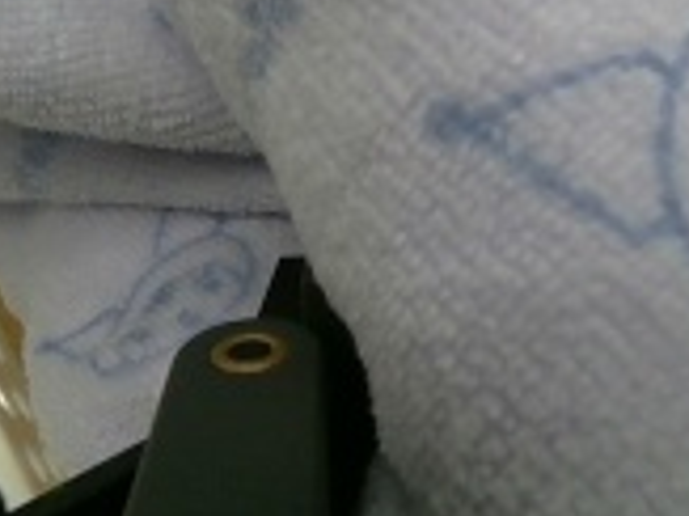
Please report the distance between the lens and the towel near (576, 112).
0.056 meters
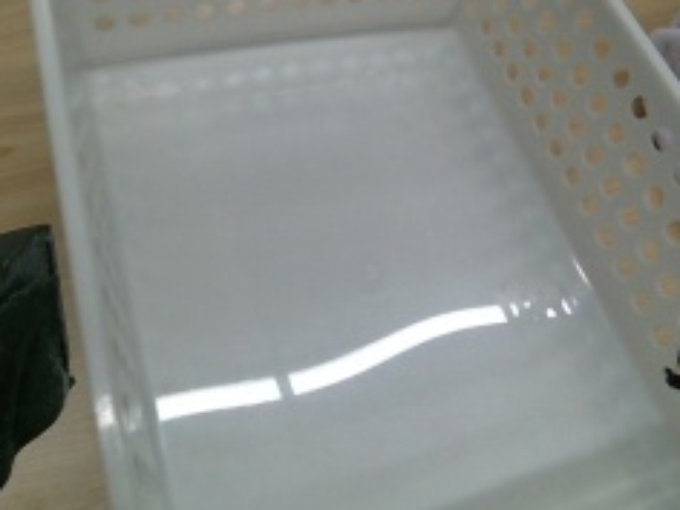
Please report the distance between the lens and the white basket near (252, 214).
0.261 meters
